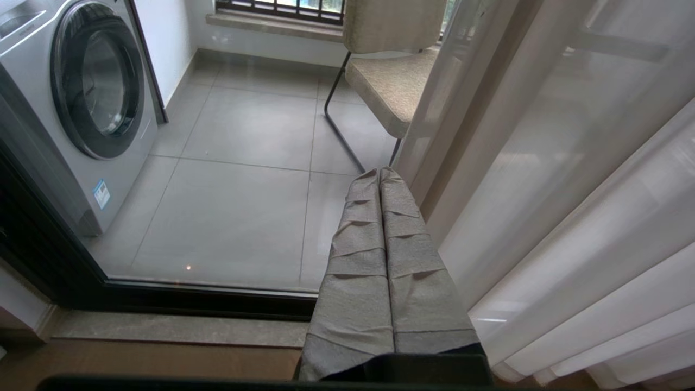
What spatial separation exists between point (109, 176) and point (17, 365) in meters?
0.57

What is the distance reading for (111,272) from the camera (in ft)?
3.79

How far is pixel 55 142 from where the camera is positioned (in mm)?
896

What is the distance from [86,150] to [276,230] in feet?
2.14

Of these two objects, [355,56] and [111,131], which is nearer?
[111,131]

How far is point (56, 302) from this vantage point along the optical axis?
1.01m

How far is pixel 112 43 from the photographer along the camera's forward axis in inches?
42.60

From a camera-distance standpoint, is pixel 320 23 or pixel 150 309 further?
pixel 320 23

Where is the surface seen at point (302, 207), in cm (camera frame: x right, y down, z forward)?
(-19.7, 2.3, 145.1)

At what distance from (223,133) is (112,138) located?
21.10 inches

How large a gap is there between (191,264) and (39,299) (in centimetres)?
40.5

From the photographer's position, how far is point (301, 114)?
178.2 cm

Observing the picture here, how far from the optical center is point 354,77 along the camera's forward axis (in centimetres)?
150.8

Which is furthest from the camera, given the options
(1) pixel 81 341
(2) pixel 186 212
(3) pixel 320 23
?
(3) pixel 320 23

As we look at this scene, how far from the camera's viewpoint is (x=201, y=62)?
1868mm

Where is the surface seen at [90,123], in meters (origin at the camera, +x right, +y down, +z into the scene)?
(-0.756, -0.230, 1.006)

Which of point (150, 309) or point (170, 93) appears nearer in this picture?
point (150, 309)

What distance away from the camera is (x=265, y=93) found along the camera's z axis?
1826mm

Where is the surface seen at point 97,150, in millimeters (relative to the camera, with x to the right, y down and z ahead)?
(-771, -158, 1056)

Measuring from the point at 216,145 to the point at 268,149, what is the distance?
0.23m

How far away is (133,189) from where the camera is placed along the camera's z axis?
53.81 inches

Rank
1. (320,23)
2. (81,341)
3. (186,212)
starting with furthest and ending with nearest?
1. (320,23)
2. (186,212)
3. (81,341)

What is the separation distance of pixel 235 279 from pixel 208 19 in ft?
4.48
